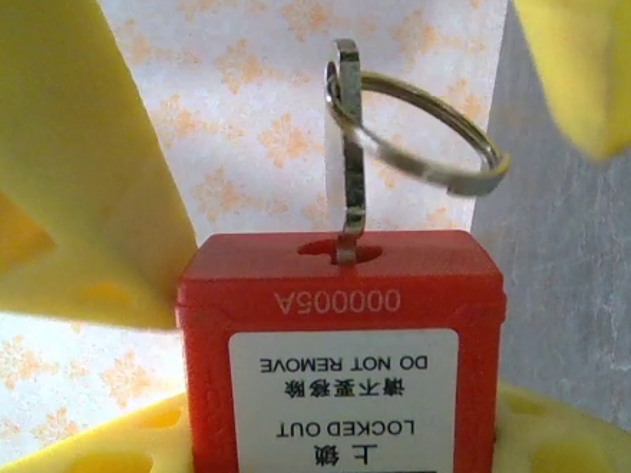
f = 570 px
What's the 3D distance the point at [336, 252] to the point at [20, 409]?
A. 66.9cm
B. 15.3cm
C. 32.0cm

A. 66.9cm

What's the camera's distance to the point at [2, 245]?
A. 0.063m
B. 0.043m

A. 0.063m

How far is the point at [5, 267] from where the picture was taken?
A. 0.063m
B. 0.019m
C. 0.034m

A. 0.063m

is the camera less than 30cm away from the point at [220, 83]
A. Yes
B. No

B. No

